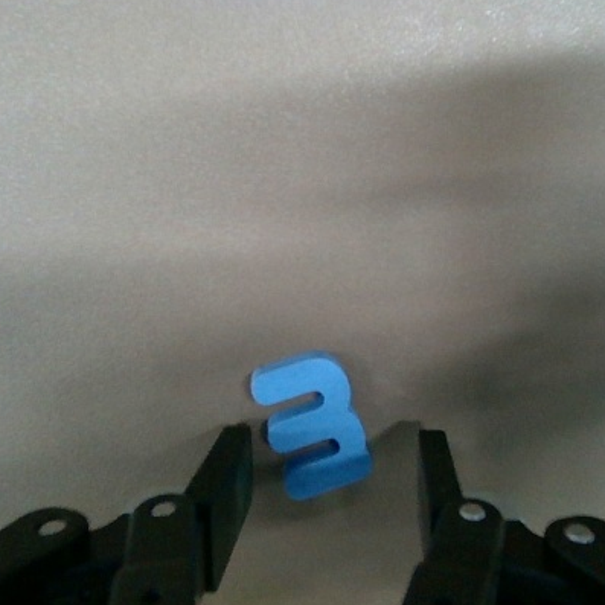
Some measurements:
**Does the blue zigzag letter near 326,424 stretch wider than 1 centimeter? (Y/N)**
Y

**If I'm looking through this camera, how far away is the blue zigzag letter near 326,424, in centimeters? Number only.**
15.2

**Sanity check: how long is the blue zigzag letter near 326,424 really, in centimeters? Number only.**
3.7

